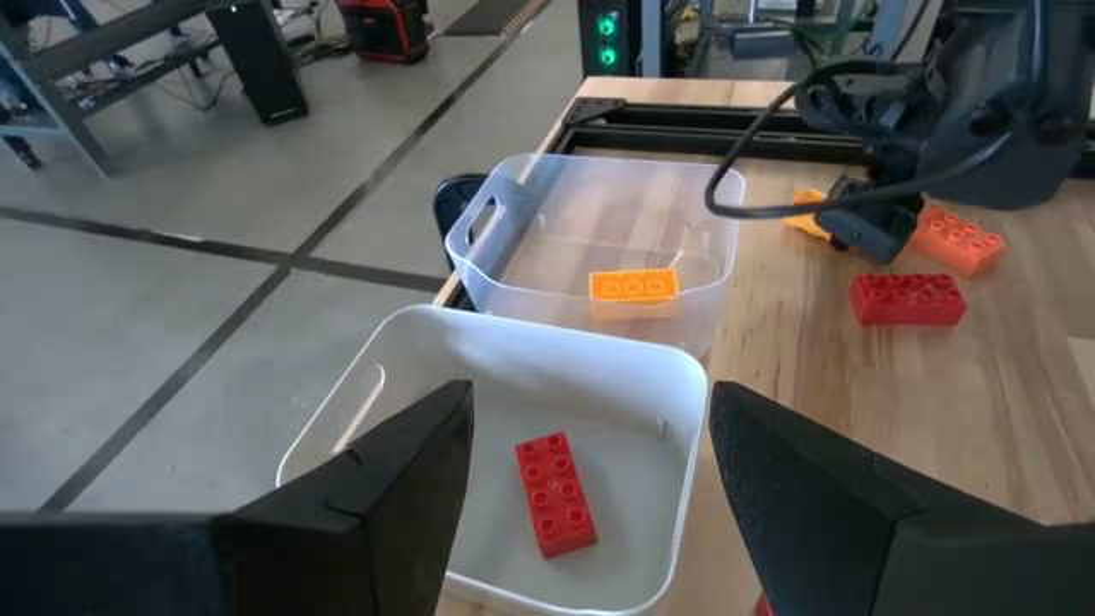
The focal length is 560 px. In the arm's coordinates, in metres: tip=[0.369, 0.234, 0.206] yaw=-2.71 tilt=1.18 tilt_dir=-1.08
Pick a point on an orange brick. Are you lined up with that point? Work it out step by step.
Orange brick: pixel (633, 284)
Going straight down, the gripper lands: below the image
Gap right in the image ≈ 0.024 m
Gap up in the image ≈ 0.244 m
Image right, in the arm's axes = (cos(yaw), sin(yaw)) = (cos(-2.71), sin(-2.71)) = (-0.908, -0.418)
Image up, in the arm's axes = (-sin(yaw), cos(yaw)) = (0.418, -0.908)
Move = gap right × image right + gap up × image up = 0.024 × (-0.908, -0.418) + 0.244 × (0.418, -0.908) = (0.080, -0.232) m
Goal = tip + move = (0.369, 0.234) + (0.080, -0.232) = (0.449, 0.002) m
Distance to move = √(0.080² + (-0.232)²) = 0.245 m
Lined up (within 0.02 m)? 0.245 ≥ 0.02, so no
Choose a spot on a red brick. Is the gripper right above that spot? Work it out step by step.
Red brick: pixel (556, 490)
Going straight down, the gripper lands: below the image
Gap right in the image ≈ -0.035 m
Gap up in the image ≈ 0.091 m
Image right, in the arm's axes = (cos(yaw), sin(yaw)) = (cos(-2.71), sin(-2.71)) = (-0.908, -0.418)
Image up, in the arm's axes = (-sin(yaw), cos(yaw)) = (0.418, -0.908)
Move = gap right × image right + gap up × image up = -0.035 × (-0.908, -0.418) + 0.091 × (0.418, -0.908) = (0.070, -0.068) m
Goal = tip + move = (0.369, 0.234) + (0.070, -0.068) = (0.439, 0.166) m
Distance to move = √(0.070² + (-0.068)²) = 0.098 m
Lined up (within 0.02 m)? 0.098 ≥ 0.02, so no
